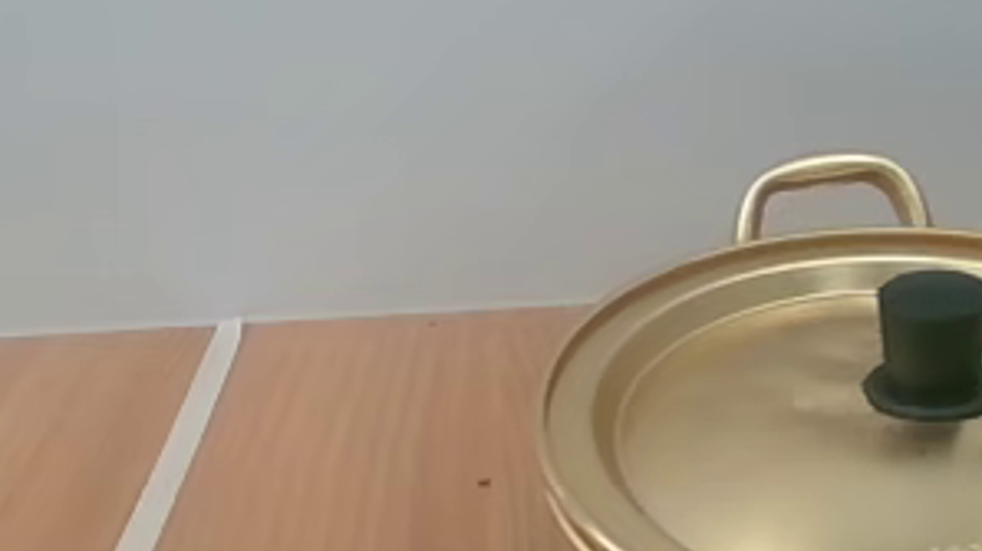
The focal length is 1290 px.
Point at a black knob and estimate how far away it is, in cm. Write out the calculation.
Location: (937, 341)
Endpoints: (932, 268), (932, 420)
Apparent size = 420 - 268 = 152 px
True size ~ 3.1 cm
Distance from the camera = focal length * true size / apparent size = 1290 * 3.1 / 152 = 26.3 cm
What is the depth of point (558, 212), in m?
0.48
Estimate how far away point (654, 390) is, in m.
0.30
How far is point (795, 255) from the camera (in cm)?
34.2
